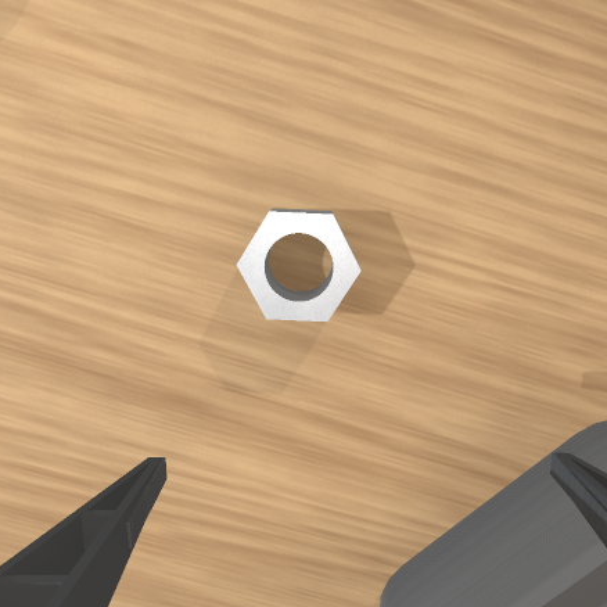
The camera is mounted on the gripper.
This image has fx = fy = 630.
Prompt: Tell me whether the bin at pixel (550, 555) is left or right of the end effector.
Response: Should be right.

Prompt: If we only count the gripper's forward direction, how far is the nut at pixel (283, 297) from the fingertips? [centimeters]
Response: Approximately 9.5 centimeters.

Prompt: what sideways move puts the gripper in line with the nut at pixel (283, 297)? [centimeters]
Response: My estimate is 2.1 centimeters left.

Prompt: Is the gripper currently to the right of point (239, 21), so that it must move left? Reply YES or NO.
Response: YES

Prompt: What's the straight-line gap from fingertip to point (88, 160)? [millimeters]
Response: The gap is 163 millimeters.

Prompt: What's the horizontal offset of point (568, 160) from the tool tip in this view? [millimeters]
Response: 85 millimeters right or so.

